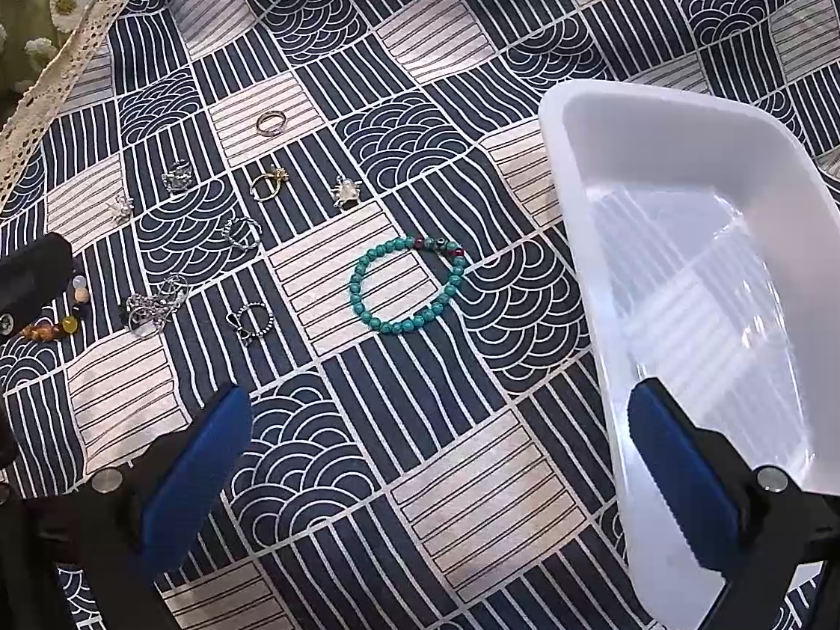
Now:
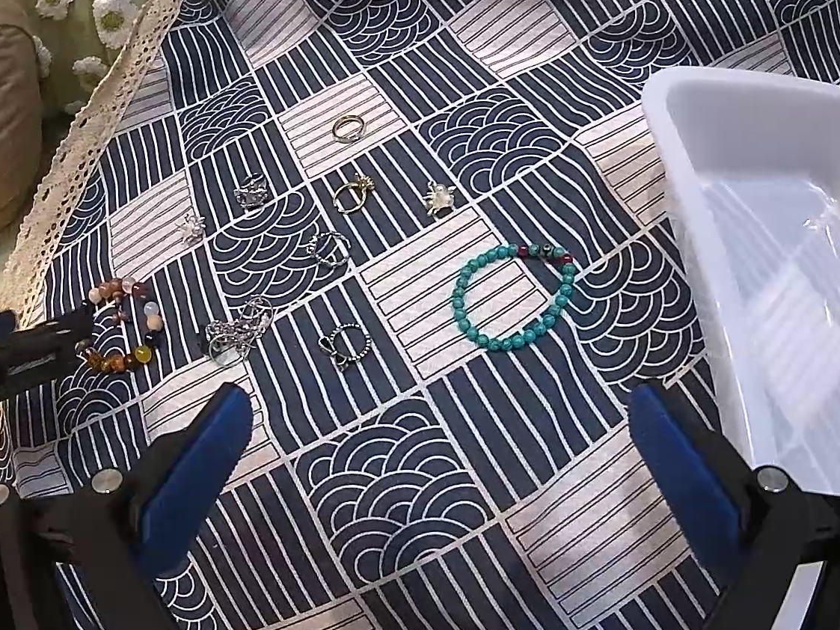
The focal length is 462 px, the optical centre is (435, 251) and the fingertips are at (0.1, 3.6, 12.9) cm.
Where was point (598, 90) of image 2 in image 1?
[510, 99]
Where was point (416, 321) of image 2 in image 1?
[316, 303]
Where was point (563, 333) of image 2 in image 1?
[450, 320]
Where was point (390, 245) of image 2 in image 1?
[298, 232]
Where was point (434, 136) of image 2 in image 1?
[349, 134]
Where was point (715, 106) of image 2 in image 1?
[618, 119]
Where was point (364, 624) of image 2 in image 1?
[262, 588]
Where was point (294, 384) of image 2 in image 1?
[202, 356]
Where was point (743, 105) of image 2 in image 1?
[647, 120]
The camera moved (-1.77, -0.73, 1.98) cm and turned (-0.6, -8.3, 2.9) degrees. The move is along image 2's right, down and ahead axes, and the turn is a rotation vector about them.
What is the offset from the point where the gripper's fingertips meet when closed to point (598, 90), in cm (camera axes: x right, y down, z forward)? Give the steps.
In image 1: (510, 99)
Lens distortion: too large to triangulate
Depth ≈ 29.6 cm
Right of the camera ≈ 11.5 cm
Down from the camera ≈ -11.3 cm
Offset = (right, down, depth) - fingertips = (11.5, -11.3, 29.6) - (0.1, 3.6, 12.9) = (11.4, -14.9, 16.7) cm
Would the fingertips close on that exact spot? no
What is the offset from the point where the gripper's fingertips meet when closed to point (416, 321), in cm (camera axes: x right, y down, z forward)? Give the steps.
In image 1: (316, 303)
Lens distortion: too large to triangulate
Depth ≈ 23.0 cm
Right of the camera = (x - centre x) · depth / focal length = (416 - 435) · 23.0 / 462 = -0.9 cm
Down from the camera = (y - centre y) · depth / focal length = (321 - 251) · 23.0 / 462 = 3.5 cm
Offset = (right, down, depth) - fingertips = (-0.9, 3.5, 23.0) - (0.1, 3.6, 12.9) = (-1.0, -0.1, 10.1) cm
Would the fingertips close on that exact spot? no
